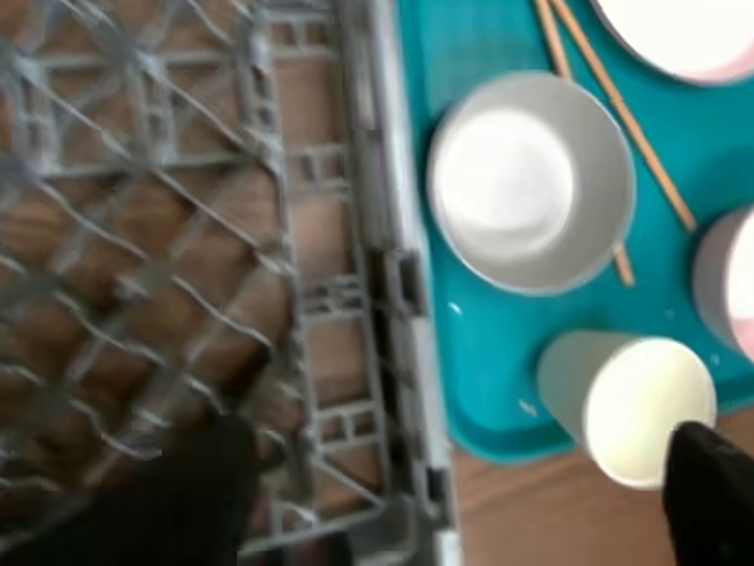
From the tips of the fingers, how far is it to the teal tray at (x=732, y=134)?
=> 39.9 centimeters
From the tips of the fingers, how far is it to the small cup at (x=623, y=384)?
=> 23.4 centimeters
